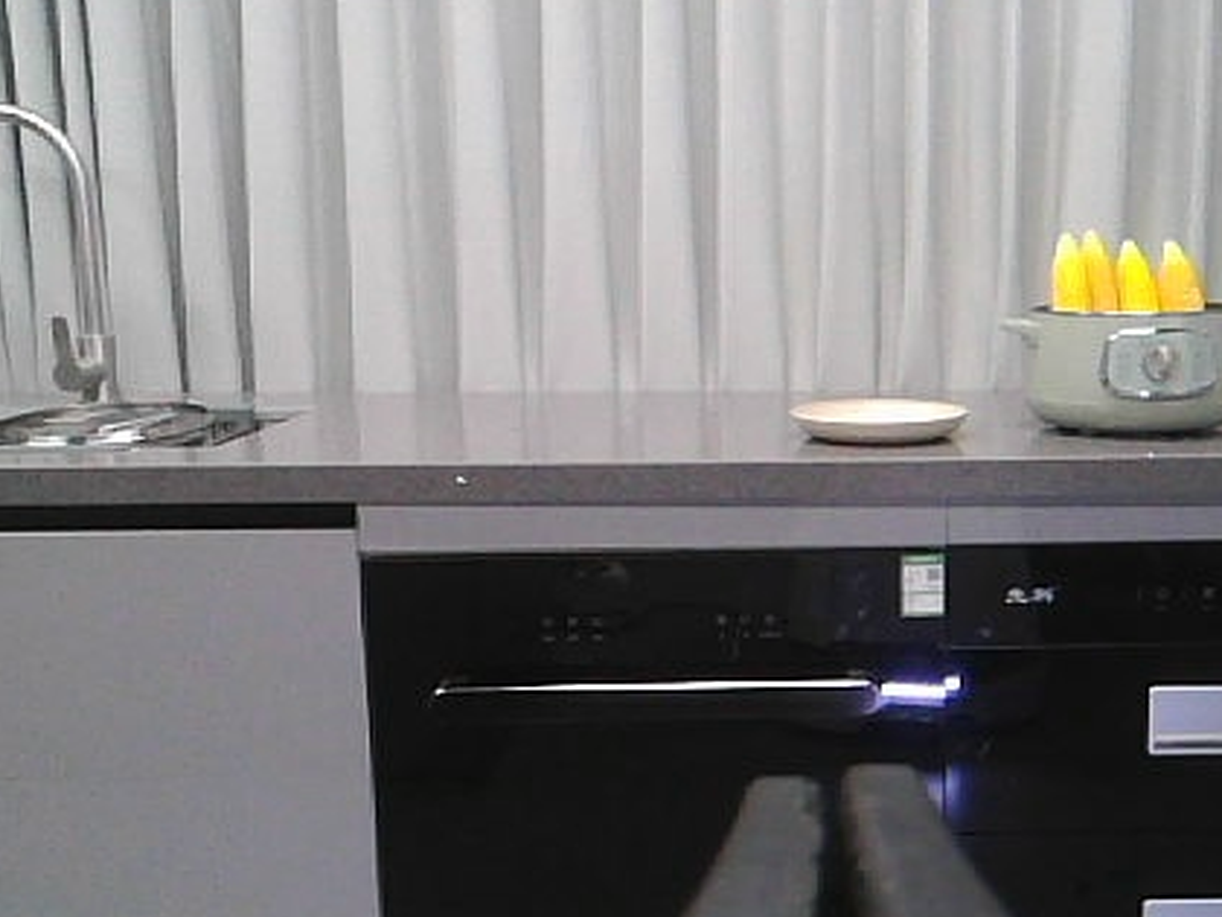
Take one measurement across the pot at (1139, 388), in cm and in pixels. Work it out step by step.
Physical size: about 12.2 cm
Opposite edges: (1137, 315), (1141, 428)
Size in pixels = sqrt((1141 - 1137)^2 + (428 - 315)^2) = 113 px
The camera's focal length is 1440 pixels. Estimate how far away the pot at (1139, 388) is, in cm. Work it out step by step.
Distance from the camera = focal length * physical size / size in pixels = 1440 * 12.2 / 113 = 155.5 cm
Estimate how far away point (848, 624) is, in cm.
141.4
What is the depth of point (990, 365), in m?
2.06
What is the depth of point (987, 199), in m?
2.02
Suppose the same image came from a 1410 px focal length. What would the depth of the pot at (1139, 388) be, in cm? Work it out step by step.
Distance from the camera = focal length * physical size / size in pixels = 1410 * 12.2 / 113 = 152.2 cm
